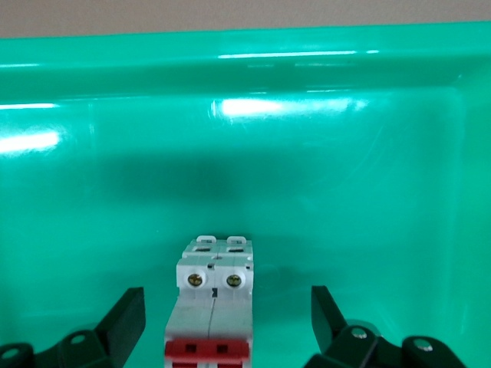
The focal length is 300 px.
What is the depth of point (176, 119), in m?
0.16
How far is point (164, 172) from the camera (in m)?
0.17
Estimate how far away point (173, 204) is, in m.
0.17
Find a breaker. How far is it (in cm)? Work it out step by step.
Pixel: (212, 307)
Edge pixels: (176, 301), (251, 302)
Apparent size = sqrt((251 - 176)^2 + (302 - 301)^2) = 75 px
True size: about 3.4 cm
Depth = focal length * true size / apparent size = 300 * 3.4 / 75 = 13.6 cm
